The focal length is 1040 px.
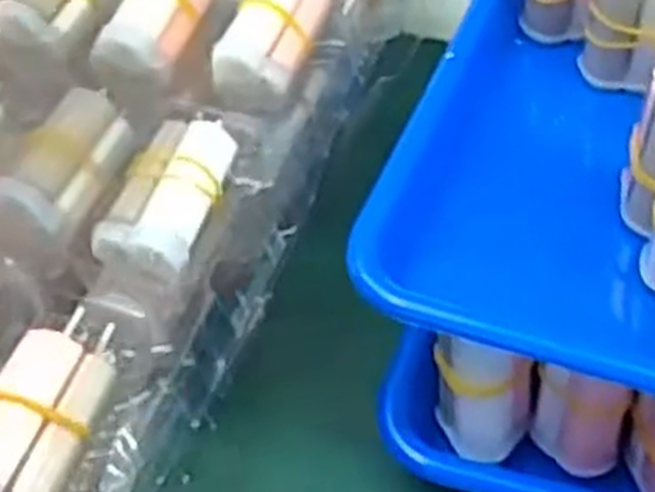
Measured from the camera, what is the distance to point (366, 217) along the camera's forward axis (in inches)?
14.88

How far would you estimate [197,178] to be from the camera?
392mm

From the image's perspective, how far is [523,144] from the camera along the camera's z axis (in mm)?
448

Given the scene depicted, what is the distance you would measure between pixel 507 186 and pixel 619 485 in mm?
125

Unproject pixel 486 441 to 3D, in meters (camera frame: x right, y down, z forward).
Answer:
(0.063, 0.076, 0.407)

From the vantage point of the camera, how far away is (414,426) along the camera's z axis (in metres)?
0.413

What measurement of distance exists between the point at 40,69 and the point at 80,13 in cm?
4.7

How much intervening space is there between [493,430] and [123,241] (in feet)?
0.519

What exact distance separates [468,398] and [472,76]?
13.4 centimetres

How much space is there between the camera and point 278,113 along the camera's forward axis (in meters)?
0.448

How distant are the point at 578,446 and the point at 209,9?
24.9 centimetres

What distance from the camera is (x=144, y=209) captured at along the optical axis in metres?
0.381

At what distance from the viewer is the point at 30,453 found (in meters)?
0.328

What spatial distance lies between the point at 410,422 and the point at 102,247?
137 mm

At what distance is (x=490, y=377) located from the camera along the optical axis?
39.0 cm

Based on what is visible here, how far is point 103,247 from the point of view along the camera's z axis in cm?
38.2

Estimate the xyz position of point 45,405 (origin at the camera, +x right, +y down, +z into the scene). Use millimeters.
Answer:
(-88, 50, 335)

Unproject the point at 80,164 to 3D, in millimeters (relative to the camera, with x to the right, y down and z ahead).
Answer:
(-95, -32, 409)
